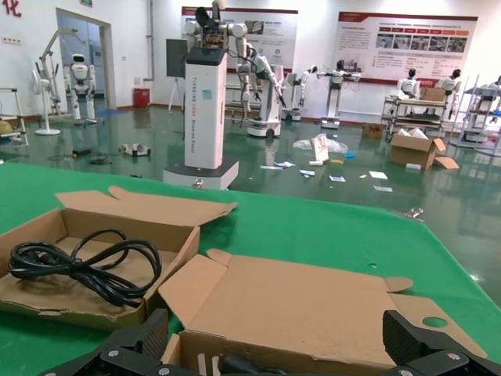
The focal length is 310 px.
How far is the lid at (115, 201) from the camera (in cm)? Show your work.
True span ≈ 30.6 cm
Opposite edges: (57, 194), (222, 216)
Apparent span = √((222 - 57)² + (216 - 194)²) = 166 px
Depth = focal length × true span / apparent span = 310 × 30.6 / 166 = 57.1 cm
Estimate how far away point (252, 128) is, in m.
5.66
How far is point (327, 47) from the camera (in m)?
6.62
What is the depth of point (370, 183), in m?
3.63
